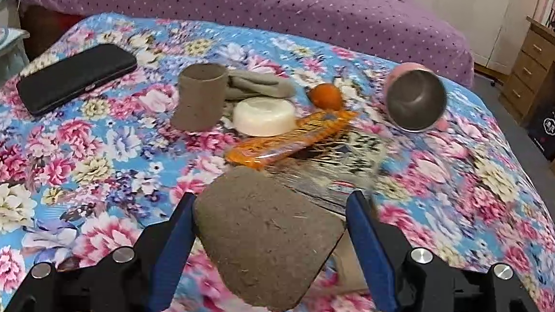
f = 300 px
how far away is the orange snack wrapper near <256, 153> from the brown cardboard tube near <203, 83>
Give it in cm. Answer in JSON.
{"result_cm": 7.9}

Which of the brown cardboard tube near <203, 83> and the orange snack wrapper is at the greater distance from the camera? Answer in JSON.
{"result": "brown cardboard tube"}

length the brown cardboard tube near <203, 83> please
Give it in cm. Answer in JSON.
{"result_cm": 6.5}

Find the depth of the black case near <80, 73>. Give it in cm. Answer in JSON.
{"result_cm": 29.5}

